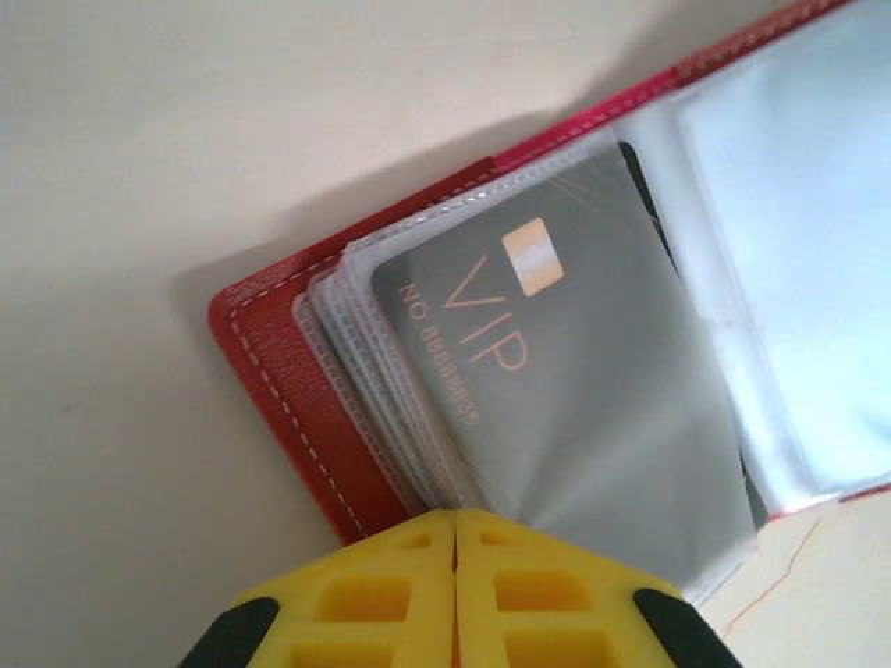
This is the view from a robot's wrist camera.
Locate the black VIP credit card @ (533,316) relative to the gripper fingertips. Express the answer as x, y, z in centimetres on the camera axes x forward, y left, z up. (-0.4, -1.3, 3.8)
